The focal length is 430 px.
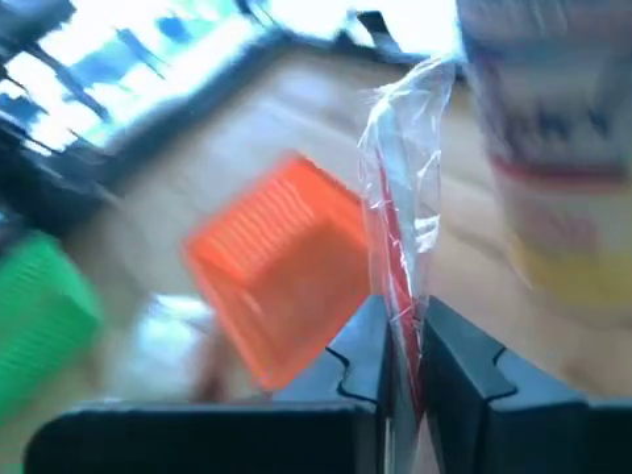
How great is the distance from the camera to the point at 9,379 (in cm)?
35.9

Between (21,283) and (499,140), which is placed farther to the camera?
(21,283)

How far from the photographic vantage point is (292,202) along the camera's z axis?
1.105 feet

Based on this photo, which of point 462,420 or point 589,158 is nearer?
point 462,420

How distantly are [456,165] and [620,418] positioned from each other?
1.035ft

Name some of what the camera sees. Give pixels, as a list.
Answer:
- thin clear-wrapped red stick (394, 233)
- wrapped stick (395, 310)

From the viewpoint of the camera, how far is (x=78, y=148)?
0.56m

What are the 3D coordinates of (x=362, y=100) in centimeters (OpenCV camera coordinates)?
(5.0, -14.4, 44.6)

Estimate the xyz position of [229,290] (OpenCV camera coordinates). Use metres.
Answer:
(-0.060, 0.038, 0.310)

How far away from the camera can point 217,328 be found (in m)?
0.31

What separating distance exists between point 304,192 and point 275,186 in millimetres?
23

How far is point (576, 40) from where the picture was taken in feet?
0.34

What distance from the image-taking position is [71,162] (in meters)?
0.54

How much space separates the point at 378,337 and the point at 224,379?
0.805 ft

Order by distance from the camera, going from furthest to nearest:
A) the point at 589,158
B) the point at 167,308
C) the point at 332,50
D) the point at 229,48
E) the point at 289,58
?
the point at 229,48, the point at 289,58, the point at 332,50, the point at 167,308, the point at 589,158

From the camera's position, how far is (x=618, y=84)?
108 mm

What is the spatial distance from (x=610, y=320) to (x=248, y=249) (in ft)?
0.80

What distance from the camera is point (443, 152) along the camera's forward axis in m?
0.34
